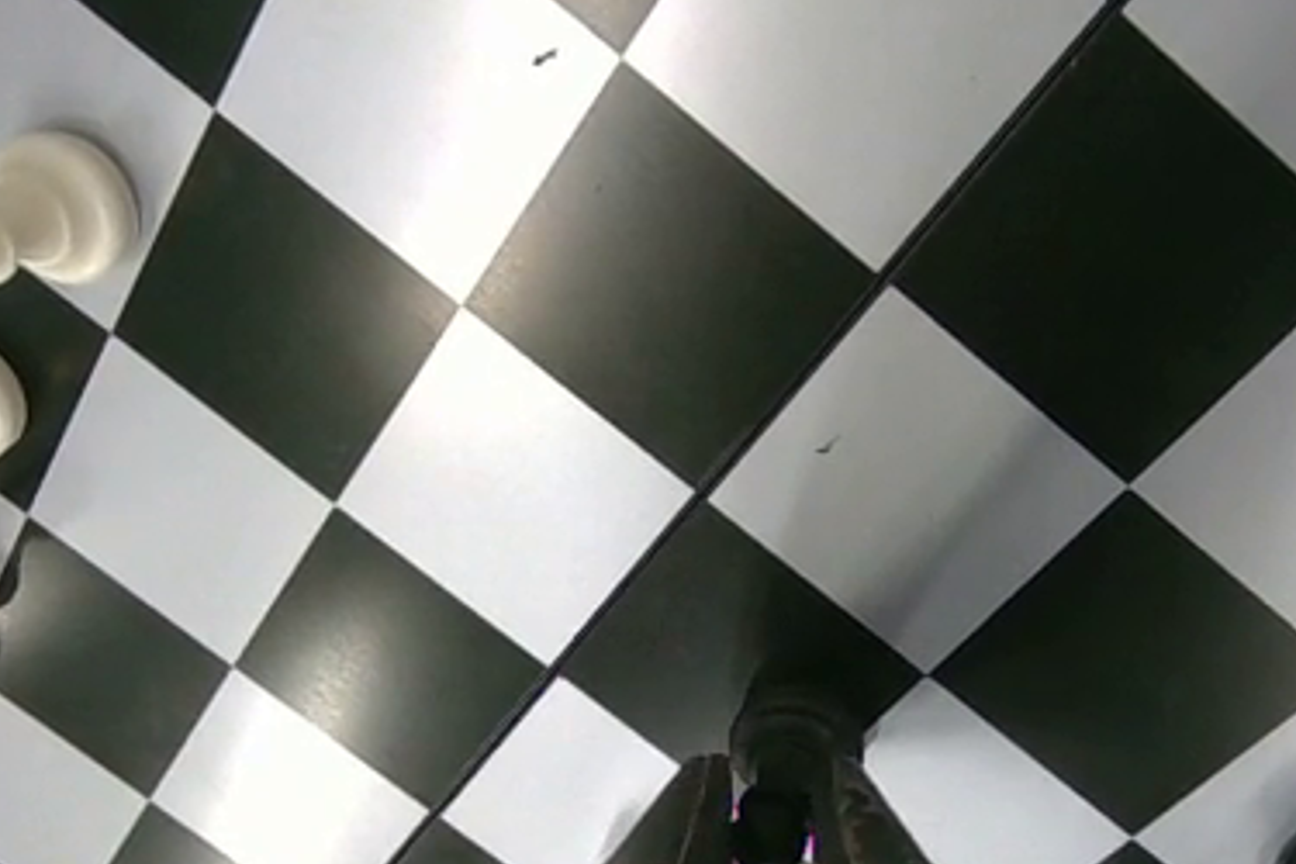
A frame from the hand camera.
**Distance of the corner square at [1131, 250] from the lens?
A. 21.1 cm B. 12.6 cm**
B. 12.6 cm

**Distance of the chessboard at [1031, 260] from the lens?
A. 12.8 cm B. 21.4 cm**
A. 12.8 cm

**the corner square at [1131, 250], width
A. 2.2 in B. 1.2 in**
B. 1.2 in

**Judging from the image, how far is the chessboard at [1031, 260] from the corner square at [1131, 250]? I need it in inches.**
0.4 in.

